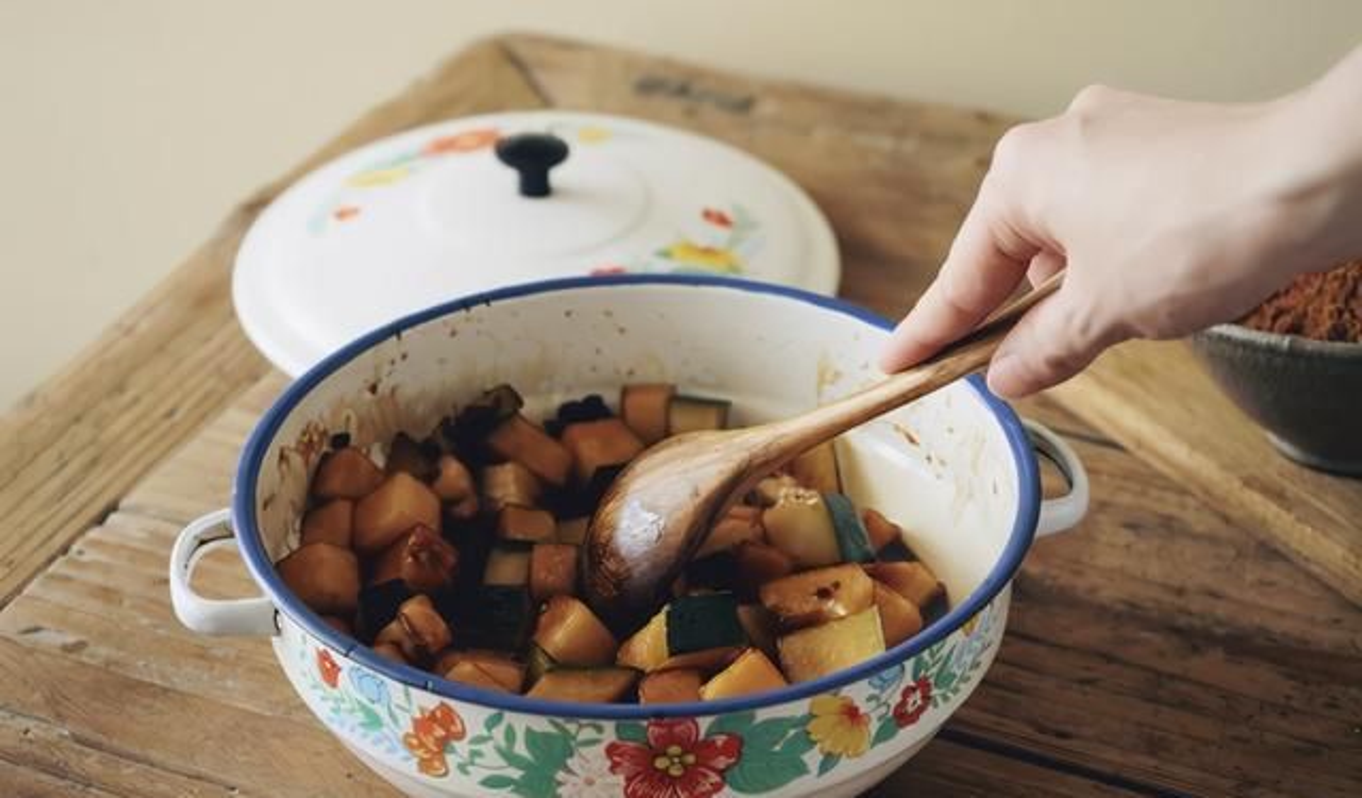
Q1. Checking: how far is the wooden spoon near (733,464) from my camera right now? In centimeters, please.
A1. 69.7

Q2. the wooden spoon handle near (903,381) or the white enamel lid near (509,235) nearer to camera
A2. wooden spoon handle

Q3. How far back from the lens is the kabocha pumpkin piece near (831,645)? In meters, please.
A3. 0.662

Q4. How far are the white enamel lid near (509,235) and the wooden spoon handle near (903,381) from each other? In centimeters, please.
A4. 23.5

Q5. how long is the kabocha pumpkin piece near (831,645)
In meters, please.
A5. 0.030

